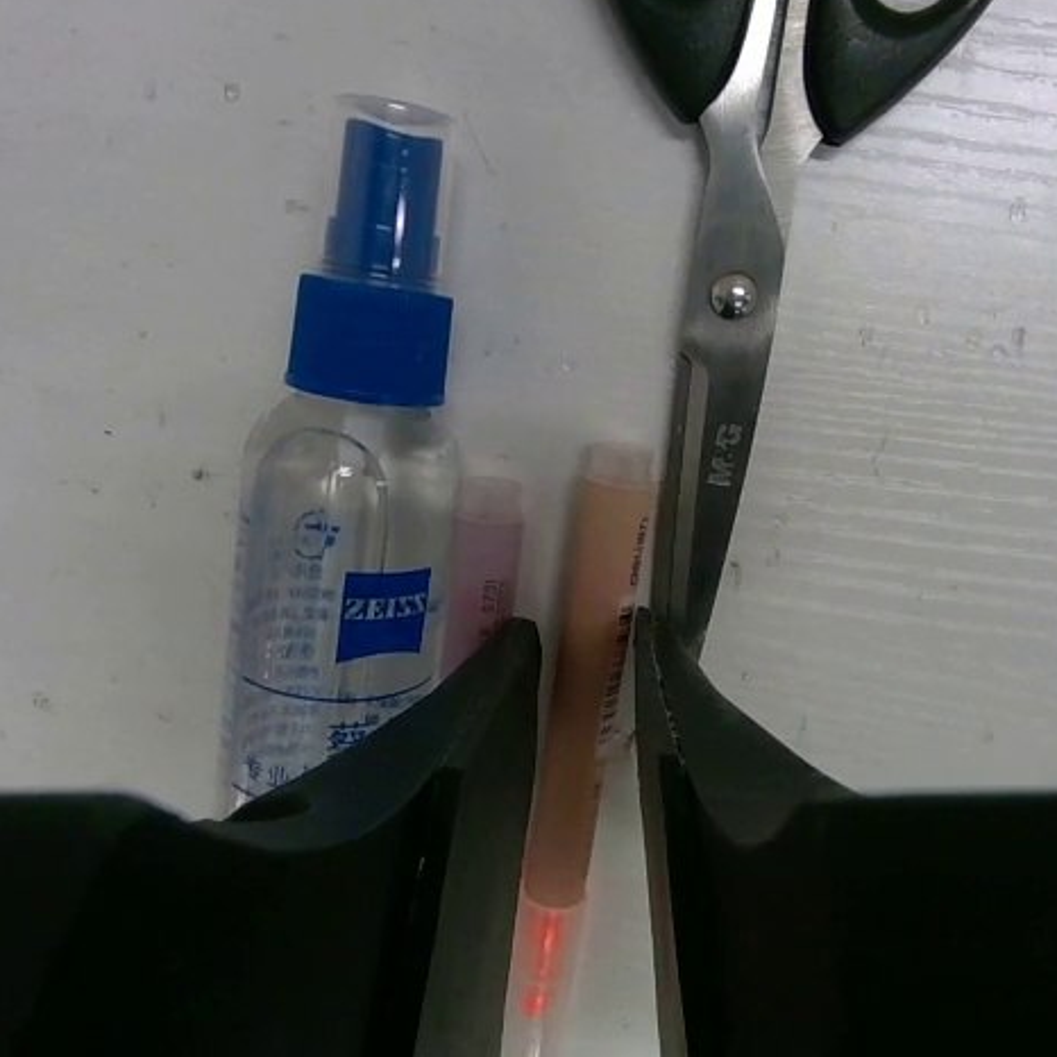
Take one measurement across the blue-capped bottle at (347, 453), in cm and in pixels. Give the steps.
Actual size ~ 3.0 cm
Opposite edges: (246, 444), (456, 463)
Apparent size = sqrt((456 - 246)**2 + (463 - 444)**2) = 211 px
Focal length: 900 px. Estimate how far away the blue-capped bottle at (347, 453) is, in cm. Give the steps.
Distance = focal length * actual size / apparent size = 900 * 3.0 / 211 = 12.8 cm
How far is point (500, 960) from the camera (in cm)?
11.8
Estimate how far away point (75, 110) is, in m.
0.14
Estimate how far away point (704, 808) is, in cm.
7.2
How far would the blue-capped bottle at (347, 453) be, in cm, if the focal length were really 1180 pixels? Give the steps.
Distance = focal length * actual size / apparent size = 1180 * 3.0 / 211 = 16.8 cm
